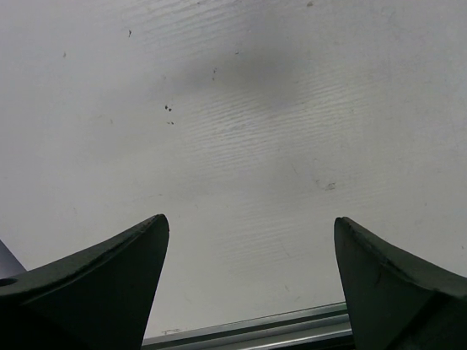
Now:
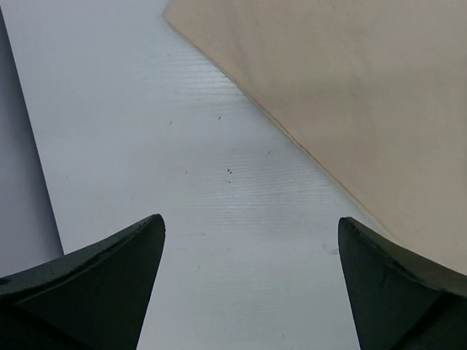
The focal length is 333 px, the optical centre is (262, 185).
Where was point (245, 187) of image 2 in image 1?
[196, 125]
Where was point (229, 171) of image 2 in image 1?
[168, 109]
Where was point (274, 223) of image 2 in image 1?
[246, 164]
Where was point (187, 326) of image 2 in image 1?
[177, 295]
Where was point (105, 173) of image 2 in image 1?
[9, 143]
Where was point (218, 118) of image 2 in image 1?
[129, 33]
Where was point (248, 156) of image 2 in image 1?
[187, 81]
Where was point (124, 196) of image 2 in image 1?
[46, 168]
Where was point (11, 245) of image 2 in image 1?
out of view
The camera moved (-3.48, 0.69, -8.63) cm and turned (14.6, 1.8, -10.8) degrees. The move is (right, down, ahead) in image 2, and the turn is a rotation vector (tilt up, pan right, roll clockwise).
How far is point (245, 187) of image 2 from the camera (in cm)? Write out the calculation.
Match in image 1: (196, 125)
Lens distortion: small
Without the rotation = (196, 125) rotated by (-14.6, -1.8, 10.8) degrees = (191, 198)
Parallax in x = 191 − 245 = -54 px
Pixels from centre = 191 − 262 = -71 px
Depth = (focal length × move right − pixels from centre × move ahead) ÷ parallax = (333 × (-3.48) − (-71) × (-8.63)) ÷ (-54) = (-1158.84 − 612.73) ÷ (-54) = -1771.57 ÷ (-54) = 32.8 cm
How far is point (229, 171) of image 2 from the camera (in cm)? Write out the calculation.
Match in image 1: (168, 109)
Lens distortion: small
Without the rotation = (168, 109) rotated by (-14.6, -1.8, 10.8) degrees = (167, 178)
Parallax in x = 167 − 229 = -62 px
Pixels from centre = 167 − 262 = -95 px
Depth = (focal length × move right − pixels from centre × move ahead) ÷ parallax = (333 × (-3.48) − (-95) × (-8.63)) ÷ (-62) = (-1158.84 − 819.85) ÷ (-62) = -1978.69 ÷ (-62) = 31.9 cm
